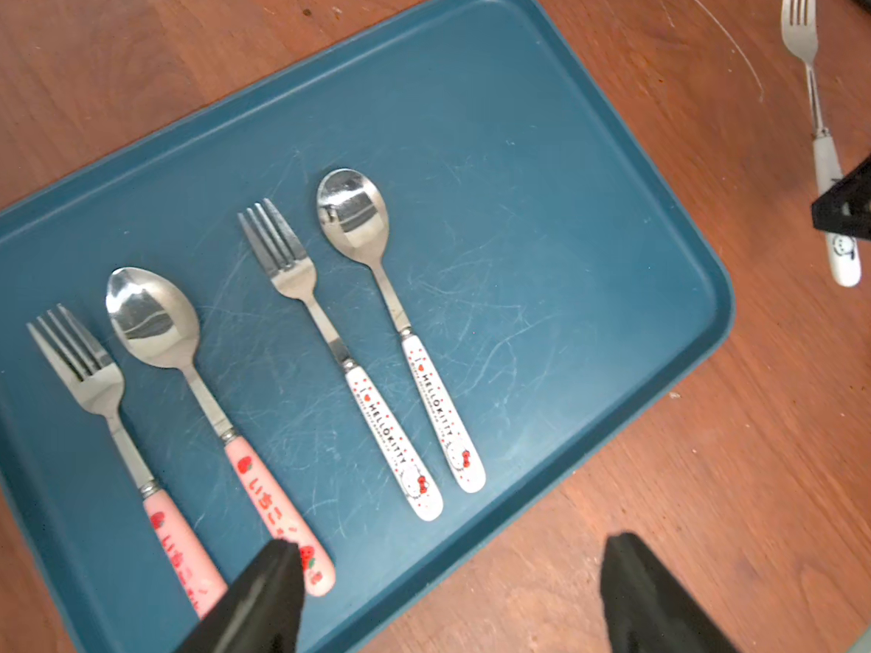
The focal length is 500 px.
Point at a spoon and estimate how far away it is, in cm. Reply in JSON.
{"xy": [150, 307], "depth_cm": 24.8}
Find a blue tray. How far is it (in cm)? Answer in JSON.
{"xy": [557, 273], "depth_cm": 30.2}
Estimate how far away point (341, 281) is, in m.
0.283
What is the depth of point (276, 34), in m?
0.317
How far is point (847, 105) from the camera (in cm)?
36.7
